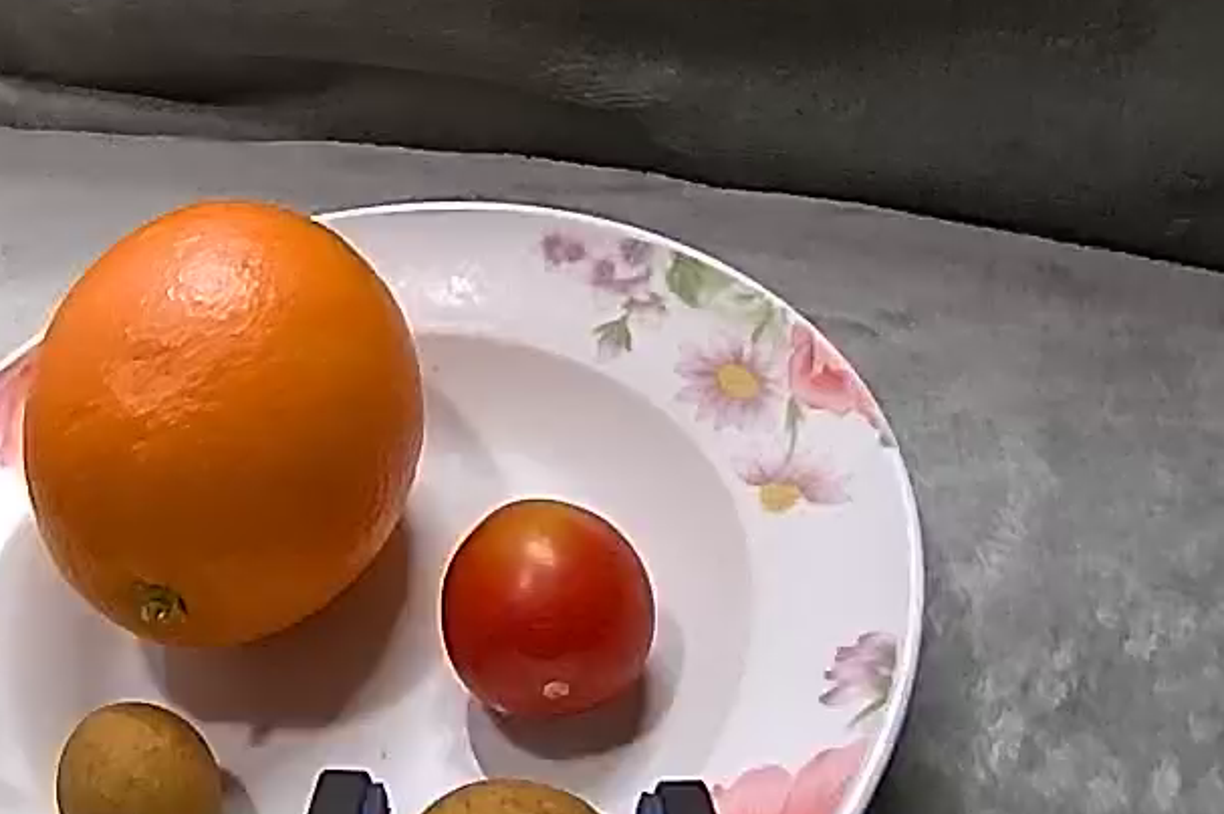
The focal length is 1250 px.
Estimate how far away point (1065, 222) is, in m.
0.254
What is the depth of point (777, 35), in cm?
25.6
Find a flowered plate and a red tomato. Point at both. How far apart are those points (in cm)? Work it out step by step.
Flowered plate: at (605, 369), depth ≈ 22.2 cm
Red tomato: at (549, 605), depth ≈ 17.5 cm
Gap across the image ≈ 4.0 cm
Depth gap = 22.2 - 17.5 = 4.7 cm
Distance = √(gap across the image² + depth gap²) = √(4.0² + 4.7²) = 6.2 cm
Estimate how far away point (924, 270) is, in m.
0.255
